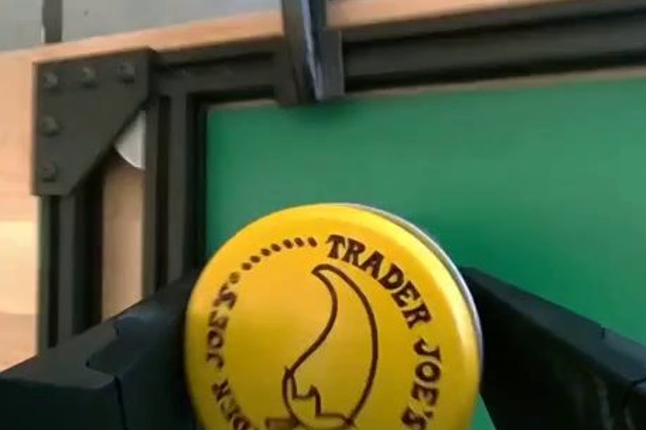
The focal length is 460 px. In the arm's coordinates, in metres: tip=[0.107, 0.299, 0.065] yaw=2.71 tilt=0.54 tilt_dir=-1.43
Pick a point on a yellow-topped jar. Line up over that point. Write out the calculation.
Yellow-topped jar: pixel (332, 327)
Spot straight below the gripper: (327, 291)
Gap right in the image: about 0.010 m
Gap up in the image: about -0.002 m
Image right, in the arm's axes = (cos(yaw), sin(yaw)) = (cos(2.71), sin(2.71)) = (-0.908, 0.418)
Image up, in the arm's axes = (-sin(yaw), cos(yaw)) = (-0.418, -0.908)
Move = gap right * image right + gap up * image up = 0.010 * (-0.908, 0.418) + (-0.002) * (-0.418, -0.908) = (-0.008, 0.006) m
New position = tip + move = (0.107, 0.299) + (-0.008, 0.006) = (0.099, 0.305) m
Length of the move = sqrt((-0.008)^2 + 0.006^2) = 0.010 m
Lined up to begin with (within 0.02 m)? 0.010 < 0.02, so yes
